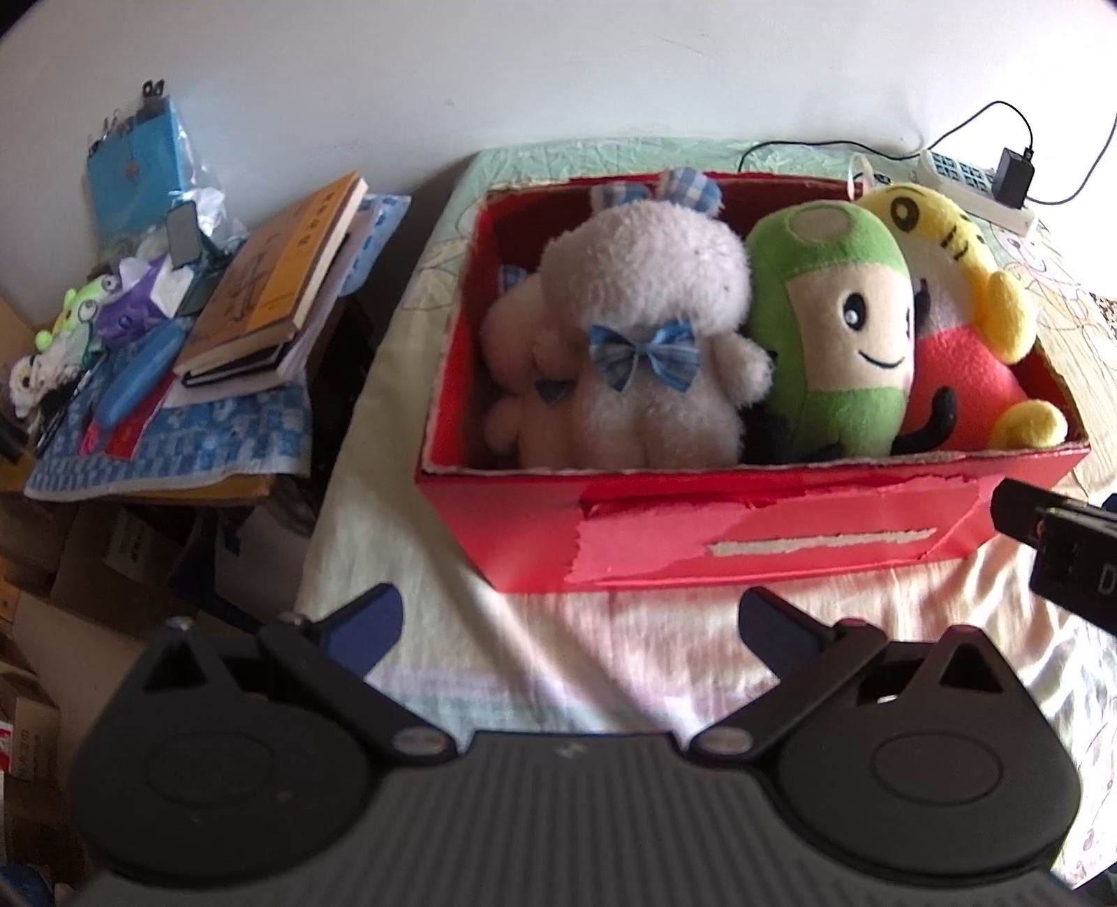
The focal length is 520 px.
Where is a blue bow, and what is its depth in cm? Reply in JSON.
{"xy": [673, 358], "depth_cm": 18.6}
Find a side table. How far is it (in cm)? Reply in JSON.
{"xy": [175, 447], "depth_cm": 40.0}
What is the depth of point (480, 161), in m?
0.567
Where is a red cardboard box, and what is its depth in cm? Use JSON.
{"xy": [699, 531], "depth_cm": 20.2}
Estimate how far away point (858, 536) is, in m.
0.214
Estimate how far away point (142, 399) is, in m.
0.439
